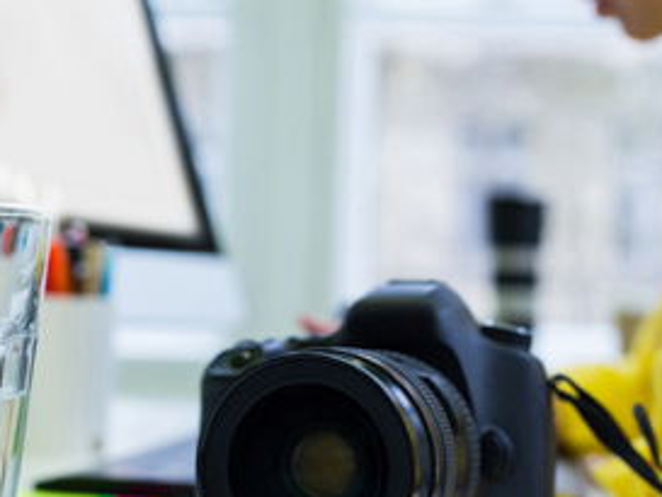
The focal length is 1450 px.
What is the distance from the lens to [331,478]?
516 mm

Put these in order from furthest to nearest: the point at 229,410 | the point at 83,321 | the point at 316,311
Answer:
the point at 316,311 > the point at 83,321 > the point at 229,410

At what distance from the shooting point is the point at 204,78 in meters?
1.99

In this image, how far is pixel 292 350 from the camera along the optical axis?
0.53 meters

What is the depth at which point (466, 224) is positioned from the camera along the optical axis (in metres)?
2.06

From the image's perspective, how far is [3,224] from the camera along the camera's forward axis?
49cm

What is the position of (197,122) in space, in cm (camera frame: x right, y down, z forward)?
(-18, -17, 199)

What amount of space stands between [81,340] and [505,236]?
71cm

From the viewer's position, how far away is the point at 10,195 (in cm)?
101

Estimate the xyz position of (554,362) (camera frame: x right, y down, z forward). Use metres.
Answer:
(0.29, 0.15, 1.93)

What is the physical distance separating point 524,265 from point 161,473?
0.82 metres

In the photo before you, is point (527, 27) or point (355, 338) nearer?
point (355, 338)

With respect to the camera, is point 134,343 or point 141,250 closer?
point 141,250

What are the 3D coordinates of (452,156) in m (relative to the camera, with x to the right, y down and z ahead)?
(0.17, -0.13, 2.04)

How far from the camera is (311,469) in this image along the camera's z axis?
1.70 feet

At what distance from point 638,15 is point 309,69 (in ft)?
2.40

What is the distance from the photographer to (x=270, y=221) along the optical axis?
6.22 feet

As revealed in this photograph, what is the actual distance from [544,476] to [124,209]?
2.13 ft

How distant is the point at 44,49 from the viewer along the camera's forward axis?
1145 millimetres

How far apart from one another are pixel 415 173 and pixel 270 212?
251 millimetres

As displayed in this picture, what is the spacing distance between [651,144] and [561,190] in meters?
0.14

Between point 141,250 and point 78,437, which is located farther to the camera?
point 141,250

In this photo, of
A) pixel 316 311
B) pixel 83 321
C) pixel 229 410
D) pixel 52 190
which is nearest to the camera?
pixel 229 410
